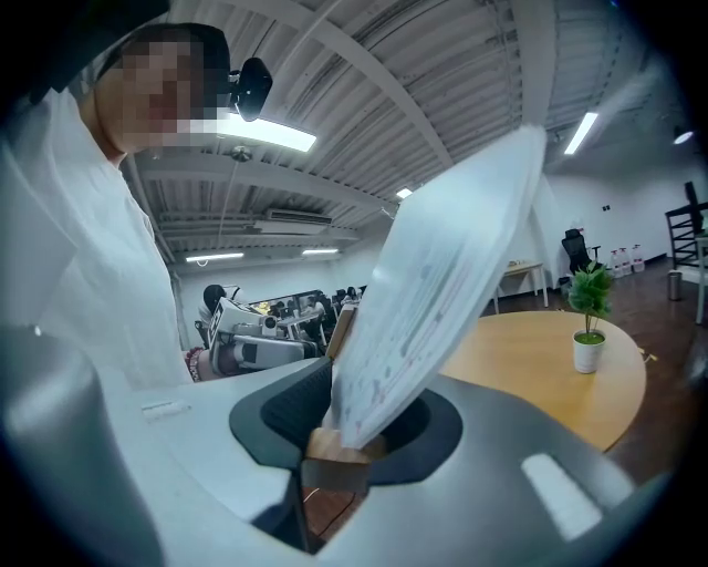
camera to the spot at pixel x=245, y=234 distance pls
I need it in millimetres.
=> 3113mm
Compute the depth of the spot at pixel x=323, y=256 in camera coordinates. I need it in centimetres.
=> 574.3cm
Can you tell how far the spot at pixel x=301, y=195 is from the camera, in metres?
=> 2.978m
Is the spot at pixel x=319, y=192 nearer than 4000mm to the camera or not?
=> yes
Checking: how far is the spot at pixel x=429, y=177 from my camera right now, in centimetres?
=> 319.7cm
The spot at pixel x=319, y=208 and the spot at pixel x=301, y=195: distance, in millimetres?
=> 745mm
